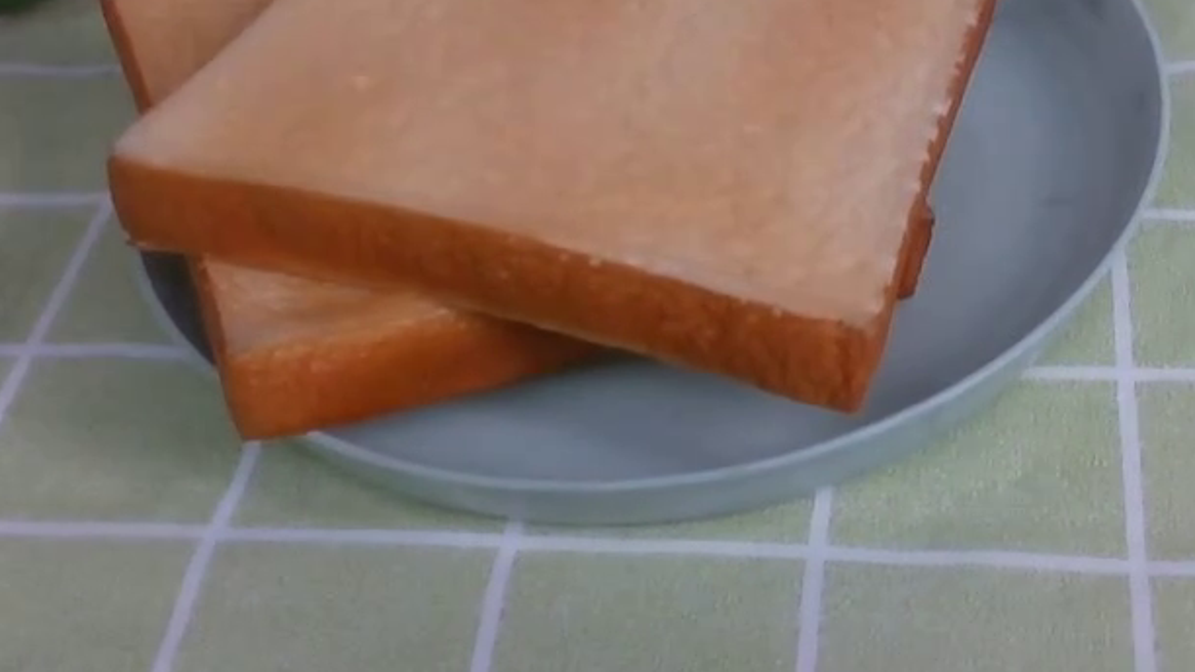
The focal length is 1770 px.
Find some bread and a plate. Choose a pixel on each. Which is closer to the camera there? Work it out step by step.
Bread: pixel (576, 98), depth ≈ 28.8 cm
Plate: pixel (1045, 155), depth ≈ 32.7 cm
Compare the depths: 28.8 < 32.7
Answer: bread
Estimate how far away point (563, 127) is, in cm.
28.1
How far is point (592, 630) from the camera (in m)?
0.27
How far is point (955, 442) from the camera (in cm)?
28.4
